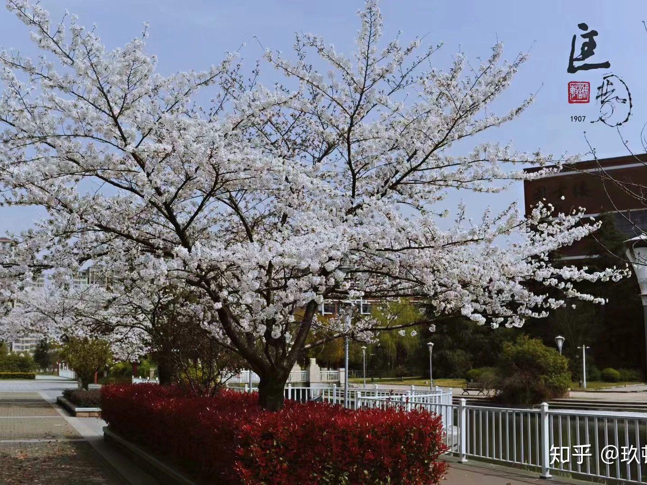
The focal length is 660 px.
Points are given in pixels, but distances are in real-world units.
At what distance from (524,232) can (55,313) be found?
1388 centimetres

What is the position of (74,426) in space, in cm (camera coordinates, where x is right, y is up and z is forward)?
(-616, -456, 1637)

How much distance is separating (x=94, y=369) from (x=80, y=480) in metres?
16.4

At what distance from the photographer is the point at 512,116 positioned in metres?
7.08

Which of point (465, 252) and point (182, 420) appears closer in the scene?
point (465, 252)

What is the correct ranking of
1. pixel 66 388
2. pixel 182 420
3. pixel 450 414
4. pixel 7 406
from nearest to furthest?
1. pixel 182 420
2. pixel 450 414
3. pixel 7 406
4. pixel 66 388

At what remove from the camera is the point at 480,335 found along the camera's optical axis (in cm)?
4767

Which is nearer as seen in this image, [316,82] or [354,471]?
[354,471]

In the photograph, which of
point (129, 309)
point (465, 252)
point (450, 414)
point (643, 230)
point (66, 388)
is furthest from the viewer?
point (66, 388)

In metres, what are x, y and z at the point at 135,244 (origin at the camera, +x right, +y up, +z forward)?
(-2.25, -0.02, 7.91)

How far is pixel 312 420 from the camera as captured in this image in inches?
234

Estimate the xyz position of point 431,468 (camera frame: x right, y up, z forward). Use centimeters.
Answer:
(104, -219, 638)

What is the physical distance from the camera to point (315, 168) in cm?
726

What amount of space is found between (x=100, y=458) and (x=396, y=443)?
6749 millimetres

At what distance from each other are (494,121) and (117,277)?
16.6ft

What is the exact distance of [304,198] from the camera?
7.46 meters

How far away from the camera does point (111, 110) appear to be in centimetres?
650

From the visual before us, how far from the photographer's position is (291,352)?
7.57 metres

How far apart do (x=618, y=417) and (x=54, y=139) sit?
7.05 meters

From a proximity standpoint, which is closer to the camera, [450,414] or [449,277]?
[449,277]

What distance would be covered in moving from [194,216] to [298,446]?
2643 mm

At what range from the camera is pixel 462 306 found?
7123mm

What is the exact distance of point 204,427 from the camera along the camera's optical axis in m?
7.14
